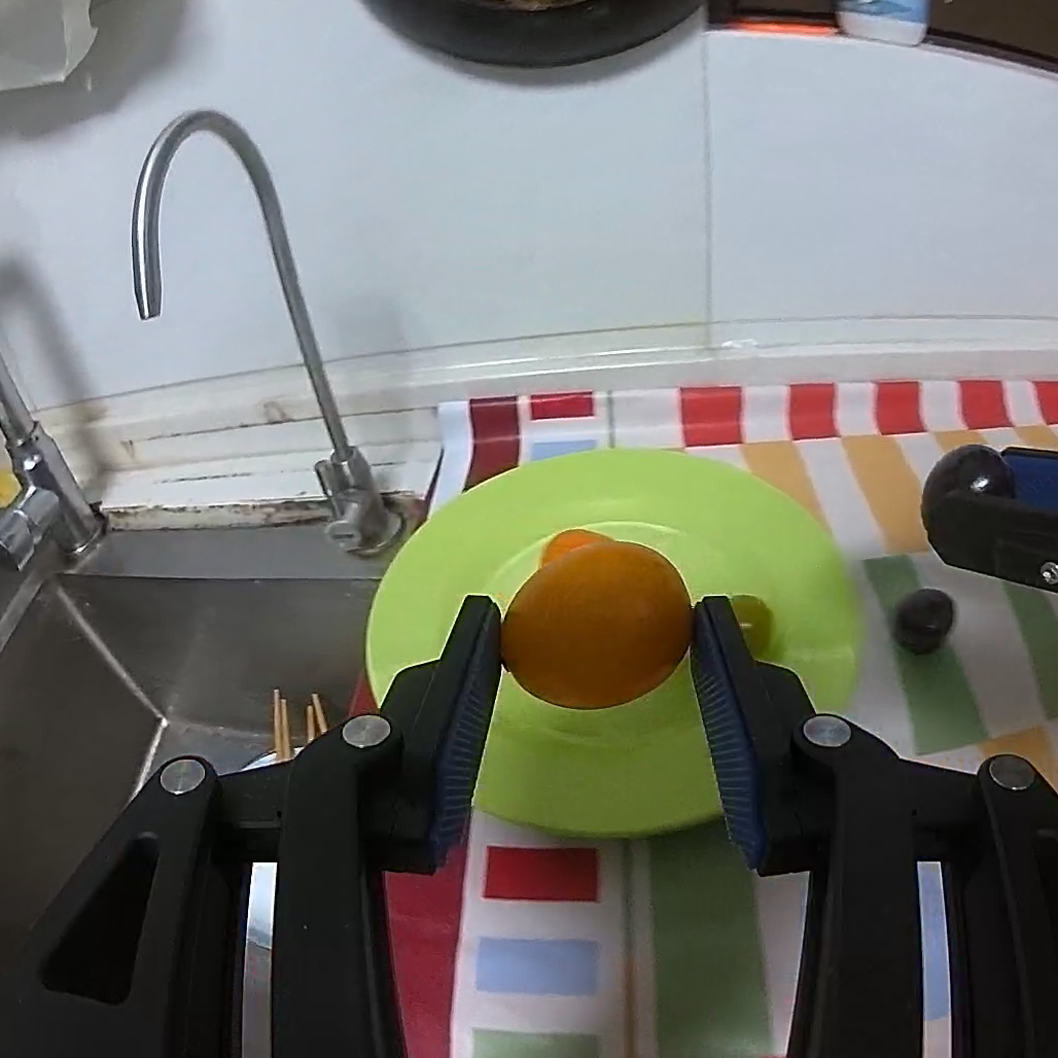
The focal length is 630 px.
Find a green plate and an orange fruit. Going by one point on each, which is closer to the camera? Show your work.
Green plate: at (628, 768), depth ≈ 21.8 cm
Orange fruit: at (599, 624), depth ≈ 11.1 cm
Compare the depths: 11.1 < 21.8
Closer to the camera: orange fruit
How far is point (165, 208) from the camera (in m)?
0.333
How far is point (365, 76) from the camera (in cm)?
30.0
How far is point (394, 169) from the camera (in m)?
0.336
